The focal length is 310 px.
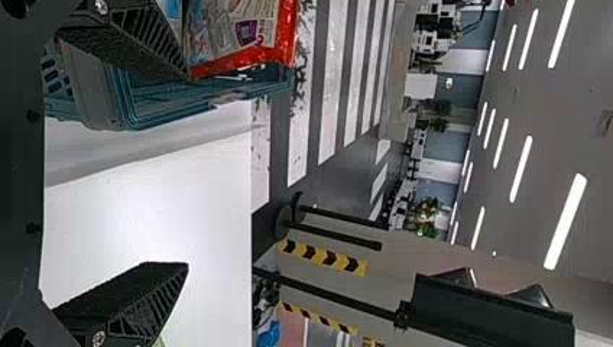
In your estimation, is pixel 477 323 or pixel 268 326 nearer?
pixel 477 323

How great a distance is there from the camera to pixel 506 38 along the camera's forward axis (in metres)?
9.735

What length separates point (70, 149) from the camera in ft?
1.163

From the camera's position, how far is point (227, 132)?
0.573 metres

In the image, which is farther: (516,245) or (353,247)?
(516,245)

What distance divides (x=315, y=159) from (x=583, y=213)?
9.281ft

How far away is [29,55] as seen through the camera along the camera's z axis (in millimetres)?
123

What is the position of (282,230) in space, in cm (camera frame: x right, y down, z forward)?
(-21.3, 52.0, 278.6)

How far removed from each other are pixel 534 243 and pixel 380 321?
122.19 inches

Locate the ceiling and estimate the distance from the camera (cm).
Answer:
(553,109), 467.9 cm

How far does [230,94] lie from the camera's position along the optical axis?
36.9cm

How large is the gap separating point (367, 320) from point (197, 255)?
7.996 ft

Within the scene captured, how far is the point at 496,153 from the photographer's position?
26.097ft

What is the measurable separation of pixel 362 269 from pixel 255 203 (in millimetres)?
1021

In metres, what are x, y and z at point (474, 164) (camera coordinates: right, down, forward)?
(5.993, -0.284, 11.117)

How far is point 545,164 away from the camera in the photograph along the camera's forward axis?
4503 mm

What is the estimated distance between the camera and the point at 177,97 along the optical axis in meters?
0.337

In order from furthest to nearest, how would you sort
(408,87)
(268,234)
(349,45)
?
(408,87) > (349,45) > (268,234)
